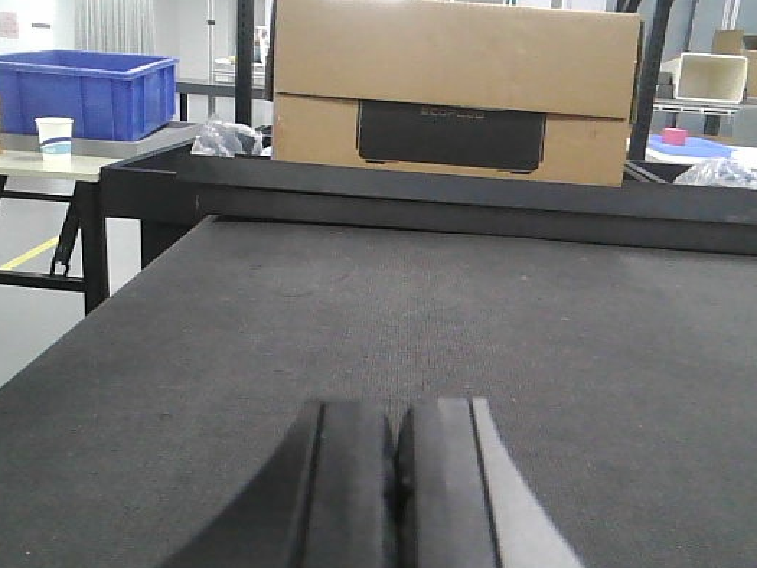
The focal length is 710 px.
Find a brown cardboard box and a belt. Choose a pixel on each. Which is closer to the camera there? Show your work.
Brown cardboard box: at (452, 90), depth ≈ 89.0 cm
Belt: at (515, 319), depth ≈ 64.7 cm
Compare the depths: 64.7 < 89.0
Answer: belt
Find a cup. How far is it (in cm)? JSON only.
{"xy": [54, 136], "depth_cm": 127.7}
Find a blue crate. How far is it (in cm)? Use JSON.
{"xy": [81, 92], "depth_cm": 131.9}
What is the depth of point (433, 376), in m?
0.528
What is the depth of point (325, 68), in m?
0.886
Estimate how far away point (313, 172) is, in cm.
88.8
